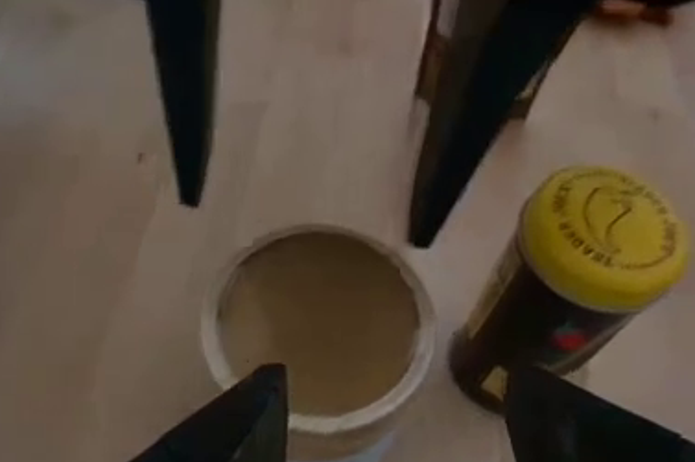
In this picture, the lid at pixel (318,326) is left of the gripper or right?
Pretty sure it's left.
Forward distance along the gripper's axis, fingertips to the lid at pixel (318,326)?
Still 5 cm.
